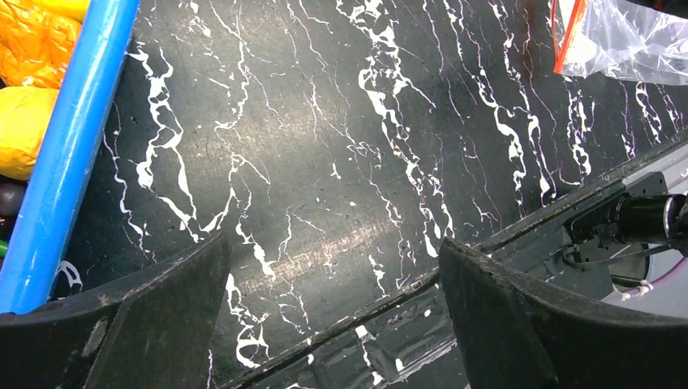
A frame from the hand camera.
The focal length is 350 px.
distance, fingertips to the blue bin at column 58, row 182 ... 12.2 cm
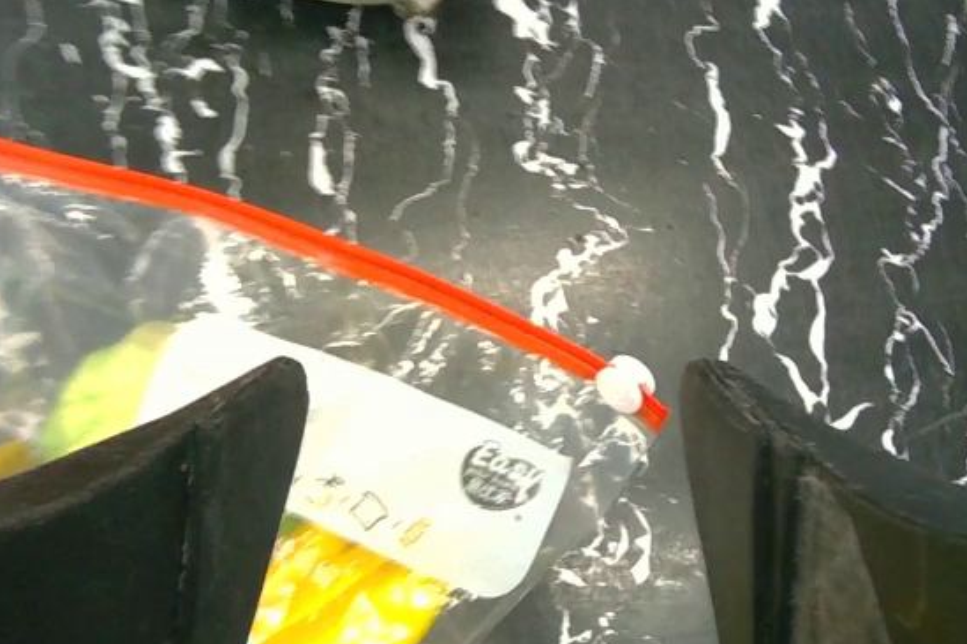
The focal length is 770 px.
distance, fingertips to the white printed label at column 427, row 484 ... 10.6 cm
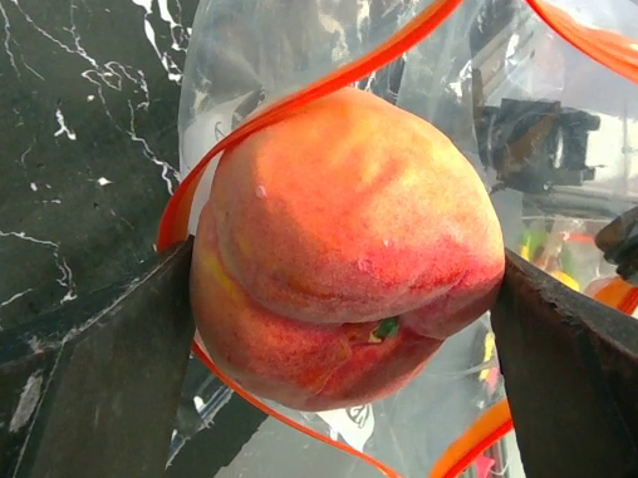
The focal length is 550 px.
distance, fingertips to the peach at column 347, row 270 ... 4.8 cm
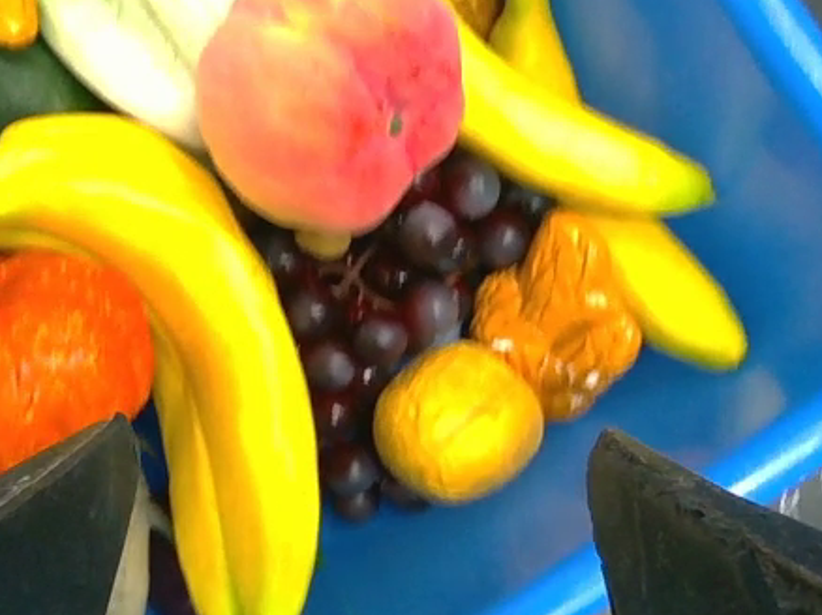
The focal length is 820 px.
distance, fingertips to the orange ribbed round fruit at column 15, row 359 ... 11.0 cm
